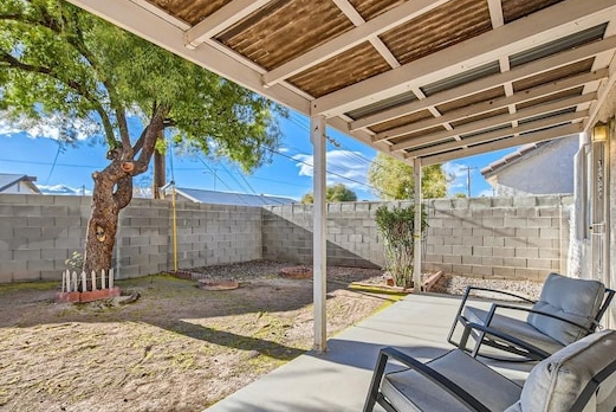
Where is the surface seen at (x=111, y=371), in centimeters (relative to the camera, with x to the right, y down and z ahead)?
(-173, 147, 297)

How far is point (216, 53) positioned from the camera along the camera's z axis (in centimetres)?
256

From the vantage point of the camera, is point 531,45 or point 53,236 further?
point 53,236

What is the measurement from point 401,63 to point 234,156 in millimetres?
5171

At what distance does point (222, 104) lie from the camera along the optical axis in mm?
6301

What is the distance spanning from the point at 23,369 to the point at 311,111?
11.5 feet

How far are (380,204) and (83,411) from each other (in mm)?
6633

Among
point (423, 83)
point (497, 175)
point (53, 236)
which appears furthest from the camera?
point (497, 175)

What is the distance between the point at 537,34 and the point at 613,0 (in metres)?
0.40

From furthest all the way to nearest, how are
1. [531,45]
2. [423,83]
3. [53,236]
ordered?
1. [53,236]
2. [423,83]
3. [531,45]

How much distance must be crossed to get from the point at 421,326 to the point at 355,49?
310 cm

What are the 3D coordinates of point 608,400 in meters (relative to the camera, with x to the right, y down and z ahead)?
(1.31, 0.85, 1.35)

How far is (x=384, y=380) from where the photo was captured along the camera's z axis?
1.67 meters

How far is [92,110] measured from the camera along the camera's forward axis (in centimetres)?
631

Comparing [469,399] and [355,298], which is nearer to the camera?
[469,399]

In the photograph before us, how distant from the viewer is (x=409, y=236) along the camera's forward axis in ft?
19.5

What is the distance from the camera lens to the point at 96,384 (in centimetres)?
274

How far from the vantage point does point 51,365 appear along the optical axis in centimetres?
310

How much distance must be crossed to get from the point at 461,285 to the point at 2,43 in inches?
346

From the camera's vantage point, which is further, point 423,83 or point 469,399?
point 423,83

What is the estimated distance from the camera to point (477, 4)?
213 centimetres

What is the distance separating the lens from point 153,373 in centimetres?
292

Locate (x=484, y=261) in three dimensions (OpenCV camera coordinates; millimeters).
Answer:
(3650, 1144, 6629)
